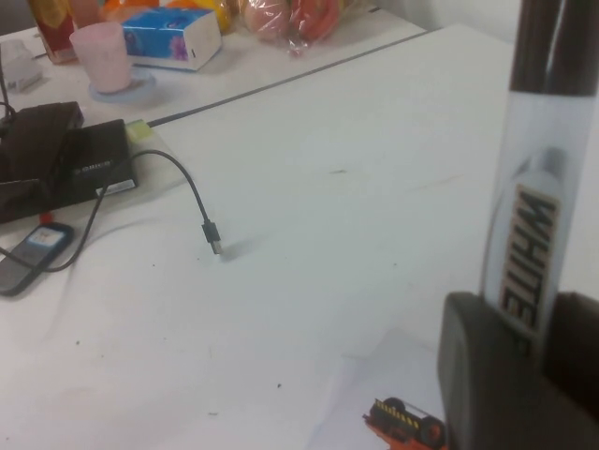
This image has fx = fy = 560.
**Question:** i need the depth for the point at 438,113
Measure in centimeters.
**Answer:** 68.4 centimetres

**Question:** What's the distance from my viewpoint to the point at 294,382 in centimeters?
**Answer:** 39.5 centimetres

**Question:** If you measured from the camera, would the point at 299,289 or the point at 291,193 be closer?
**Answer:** The point at 299,289

